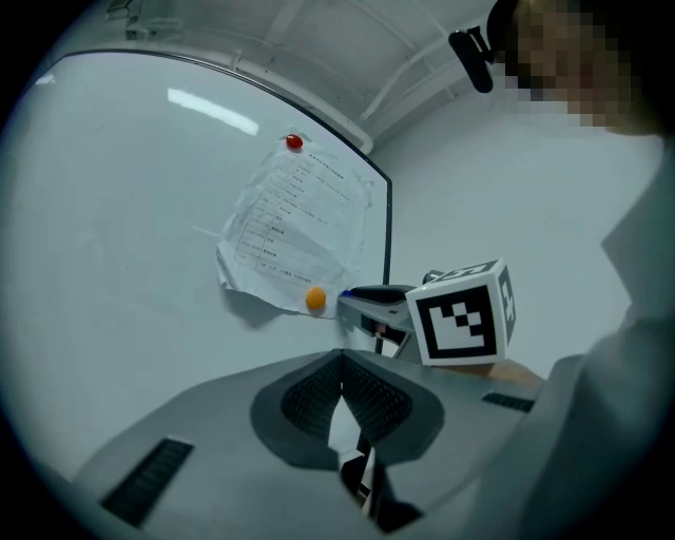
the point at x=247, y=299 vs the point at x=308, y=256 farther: point at x=308, y=256
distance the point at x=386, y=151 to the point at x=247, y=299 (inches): 86.7
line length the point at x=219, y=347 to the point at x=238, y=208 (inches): 6.2
